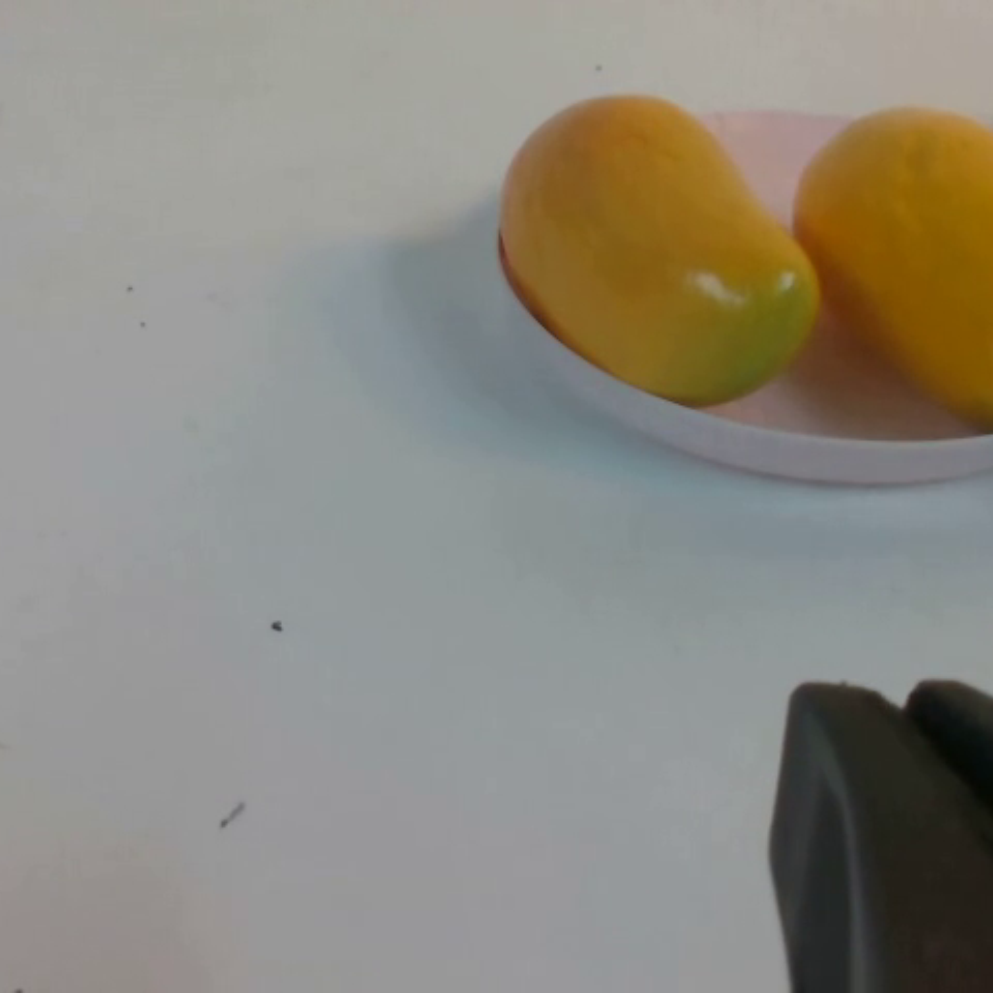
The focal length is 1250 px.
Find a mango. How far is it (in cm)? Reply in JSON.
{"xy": [646, 257], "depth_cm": 29.9}
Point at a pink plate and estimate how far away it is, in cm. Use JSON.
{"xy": [838, 418], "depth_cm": 33.2}
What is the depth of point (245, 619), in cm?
28.8
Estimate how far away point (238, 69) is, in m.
0.506
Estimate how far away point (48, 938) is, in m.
0.232
